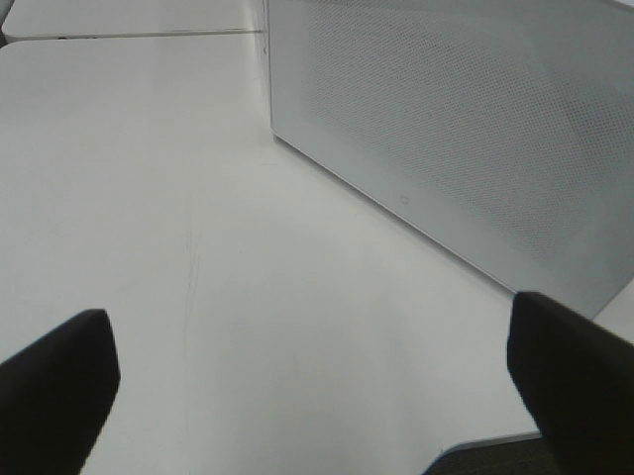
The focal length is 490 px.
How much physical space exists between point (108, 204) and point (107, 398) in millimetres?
388

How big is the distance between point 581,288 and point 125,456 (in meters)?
0.332

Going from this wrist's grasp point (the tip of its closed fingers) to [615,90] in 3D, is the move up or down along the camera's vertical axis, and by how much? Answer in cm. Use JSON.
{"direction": "up", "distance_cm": 9.6}

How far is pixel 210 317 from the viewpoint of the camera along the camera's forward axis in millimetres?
397

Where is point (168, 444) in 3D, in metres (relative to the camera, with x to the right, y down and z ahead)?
(-0.099, 0.155, 0.334)

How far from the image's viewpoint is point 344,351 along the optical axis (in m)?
0.381

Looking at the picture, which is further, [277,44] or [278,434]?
[277,44]

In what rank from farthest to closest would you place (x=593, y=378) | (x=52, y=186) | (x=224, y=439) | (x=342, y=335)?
(x=52, y=186) → (x=342, y=335) → (x=224, y=439) → (x=593, y=378)

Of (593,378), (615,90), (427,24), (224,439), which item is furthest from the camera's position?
(224,439)

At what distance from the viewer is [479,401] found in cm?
36.1

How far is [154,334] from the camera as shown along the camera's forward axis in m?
0.385

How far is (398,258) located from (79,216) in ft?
0.976

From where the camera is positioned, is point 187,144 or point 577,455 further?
point 187,144

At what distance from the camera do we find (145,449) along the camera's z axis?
0.331 metres

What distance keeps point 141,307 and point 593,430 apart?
0.367 metres

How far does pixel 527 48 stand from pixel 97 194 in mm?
393

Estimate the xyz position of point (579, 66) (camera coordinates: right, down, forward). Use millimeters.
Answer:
(139, -78, 259)

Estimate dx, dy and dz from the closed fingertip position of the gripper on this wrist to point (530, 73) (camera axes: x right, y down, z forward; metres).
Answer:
(0.123, -0.113, 0.161)

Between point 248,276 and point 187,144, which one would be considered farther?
point 187,144

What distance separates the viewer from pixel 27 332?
382 millimetres

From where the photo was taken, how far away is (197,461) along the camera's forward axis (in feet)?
1.076

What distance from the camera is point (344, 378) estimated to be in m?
0.368

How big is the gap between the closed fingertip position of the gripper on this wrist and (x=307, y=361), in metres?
0.267

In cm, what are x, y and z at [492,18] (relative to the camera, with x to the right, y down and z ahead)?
(10.0, -11.2, 27.9)

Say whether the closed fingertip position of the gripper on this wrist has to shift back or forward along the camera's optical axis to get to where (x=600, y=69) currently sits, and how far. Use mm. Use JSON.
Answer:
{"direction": "forward", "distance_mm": 132}

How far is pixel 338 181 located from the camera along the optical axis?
1.640ft

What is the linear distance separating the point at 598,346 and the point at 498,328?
33.0cm
